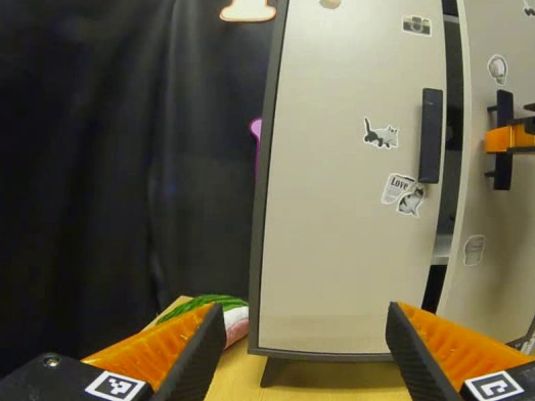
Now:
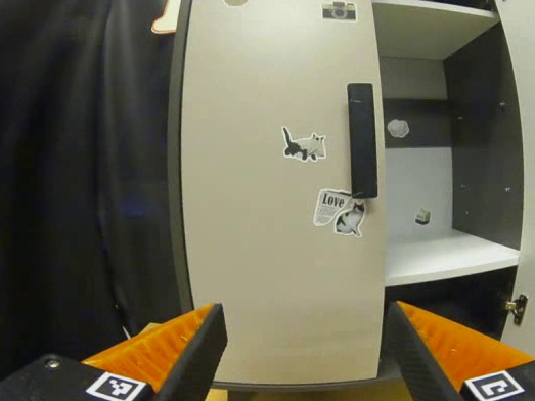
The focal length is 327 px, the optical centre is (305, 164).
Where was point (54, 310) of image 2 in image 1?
[94, 274]
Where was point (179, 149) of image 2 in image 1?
[271, 127]
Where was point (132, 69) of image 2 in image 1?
[196, 51]
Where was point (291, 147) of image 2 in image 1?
[369, 135]
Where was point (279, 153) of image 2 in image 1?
[359, 139]
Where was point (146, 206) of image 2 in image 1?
[197, 182]
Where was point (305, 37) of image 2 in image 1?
[387, 44]
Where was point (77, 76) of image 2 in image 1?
[144, 52]
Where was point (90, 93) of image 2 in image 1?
[153, 70]
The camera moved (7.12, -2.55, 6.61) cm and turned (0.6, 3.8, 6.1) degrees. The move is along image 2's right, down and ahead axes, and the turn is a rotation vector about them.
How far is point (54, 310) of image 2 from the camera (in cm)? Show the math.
Same point in image 1: (94, 274)
Lens distortion: too large to triangulate
Depth: about 50.7 cm
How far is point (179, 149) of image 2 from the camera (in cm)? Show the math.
Same point in image 1: (271, 127)
Lens distortion: too large to triangulate
Depth: about 37.3 cm
